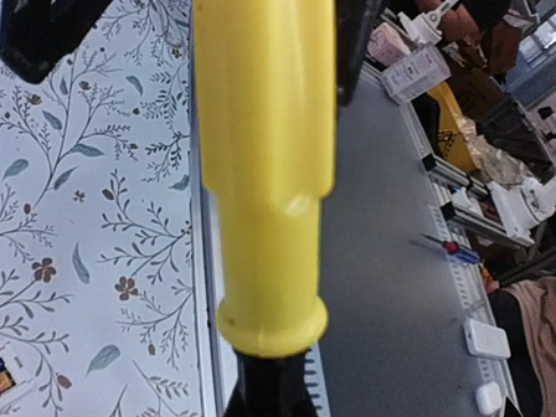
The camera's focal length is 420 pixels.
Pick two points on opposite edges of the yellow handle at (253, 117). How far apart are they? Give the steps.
Real span: about 1.7 cm
Edge pixels: (200, 119), (334, 115)
Span in pixels = sqrt((334 - 200)^2 + (119 - 115)^2) = 134 px
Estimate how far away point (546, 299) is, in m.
0.835
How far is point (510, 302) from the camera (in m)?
0.811
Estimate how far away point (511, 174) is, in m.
1.228
